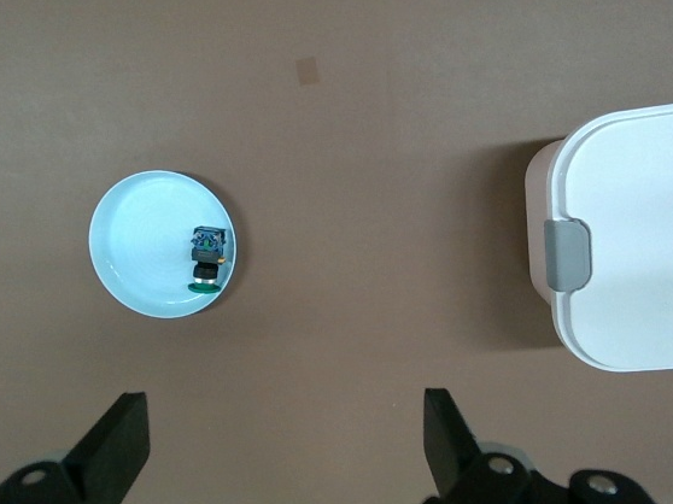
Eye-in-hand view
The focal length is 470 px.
How much space is there between your fingertips and the green cap?
Answer:
413 mm
Which direction along the image's vertical axis must the gripper shift to point at the white box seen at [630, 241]?
Answer:
up
find the forward offset of the white box from the fingertips along the tool axis
Answer:
246 mm
What's the horizontal offset of the white box from the tool tip in this view?
Answer:
283 mm right
